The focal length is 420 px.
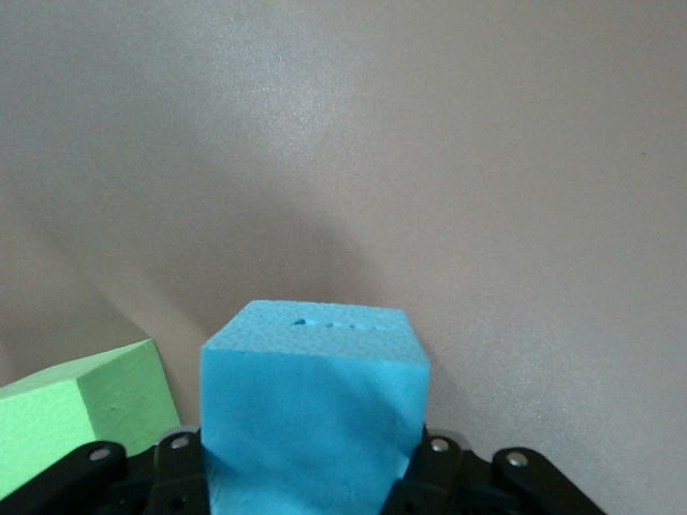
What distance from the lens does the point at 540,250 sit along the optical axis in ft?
0.67

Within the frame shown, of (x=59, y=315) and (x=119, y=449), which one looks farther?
(x=59, y=315)

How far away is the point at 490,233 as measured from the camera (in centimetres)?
20.6

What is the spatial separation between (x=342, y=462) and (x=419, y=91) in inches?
6.63

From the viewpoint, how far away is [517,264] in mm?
206

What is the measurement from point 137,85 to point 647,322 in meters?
0.28

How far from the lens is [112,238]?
0.704 feet

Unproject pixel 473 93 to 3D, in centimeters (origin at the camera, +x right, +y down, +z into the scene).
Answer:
(6.1, -8.1, 20.0)

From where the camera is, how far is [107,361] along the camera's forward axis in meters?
0.19

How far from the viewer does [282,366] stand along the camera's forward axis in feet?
0.34

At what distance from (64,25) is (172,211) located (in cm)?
10.6

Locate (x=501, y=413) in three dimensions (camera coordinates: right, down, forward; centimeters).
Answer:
(8.0, 7.8, 21.3)

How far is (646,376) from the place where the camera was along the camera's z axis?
20.8 centimetres

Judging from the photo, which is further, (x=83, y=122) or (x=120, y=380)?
(x=83, y=122)

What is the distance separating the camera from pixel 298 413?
106 mm

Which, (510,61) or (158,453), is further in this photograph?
(510,61)

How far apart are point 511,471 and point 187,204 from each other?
0.18m

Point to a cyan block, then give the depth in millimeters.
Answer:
(311, 413), 106 millimeters
